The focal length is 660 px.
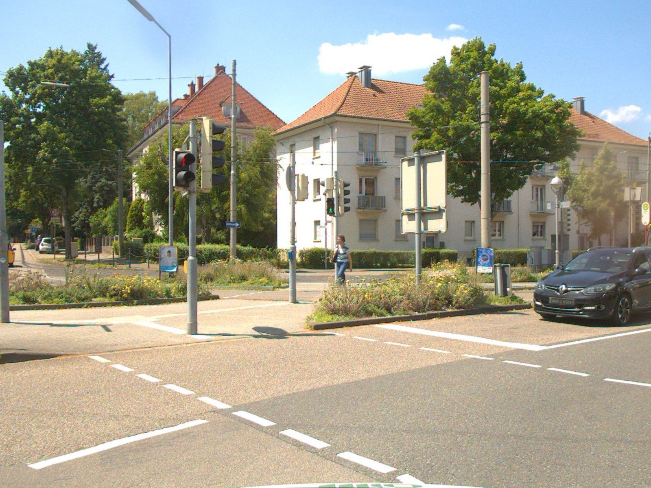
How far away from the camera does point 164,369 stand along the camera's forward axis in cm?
779

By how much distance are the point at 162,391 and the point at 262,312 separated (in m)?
7.10

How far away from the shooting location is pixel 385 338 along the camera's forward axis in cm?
1044

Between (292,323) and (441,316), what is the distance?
10.7 ft

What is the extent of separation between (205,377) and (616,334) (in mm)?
7354

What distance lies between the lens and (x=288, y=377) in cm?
745

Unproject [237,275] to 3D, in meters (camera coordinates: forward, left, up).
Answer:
(22.28, 2.97, -1.03)

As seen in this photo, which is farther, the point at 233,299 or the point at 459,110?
the point at 459,110

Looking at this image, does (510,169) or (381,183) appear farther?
(381,183)

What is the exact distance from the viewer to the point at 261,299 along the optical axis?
662 inches

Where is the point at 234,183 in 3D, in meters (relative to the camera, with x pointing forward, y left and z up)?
(36.87, 5.09, 3.24)

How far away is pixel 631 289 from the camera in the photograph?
43.2 ft

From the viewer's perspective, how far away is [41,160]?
130 ft

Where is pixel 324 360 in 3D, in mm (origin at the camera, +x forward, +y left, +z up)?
(8379, 14, -1416)

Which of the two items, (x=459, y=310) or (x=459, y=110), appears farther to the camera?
(x=459, y=110)

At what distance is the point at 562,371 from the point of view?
7698 millimetres

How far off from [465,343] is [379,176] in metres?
37.2

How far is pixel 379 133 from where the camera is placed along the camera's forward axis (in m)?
46.7

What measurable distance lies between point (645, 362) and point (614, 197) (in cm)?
3493

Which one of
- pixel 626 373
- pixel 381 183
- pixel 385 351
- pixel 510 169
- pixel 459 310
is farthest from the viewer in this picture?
pixel 381 183

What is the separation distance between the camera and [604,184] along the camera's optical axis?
4016cm

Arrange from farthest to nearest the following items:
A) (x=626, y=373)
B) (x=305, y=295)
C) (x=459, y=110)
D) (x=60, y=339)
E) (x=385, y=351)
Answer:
(x=459, y=110), (x=305, y=295), (x=60, y=339), (x=385, y=351), (x=626, y=373)

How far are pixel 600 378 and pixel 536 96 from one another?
32792 millimetres
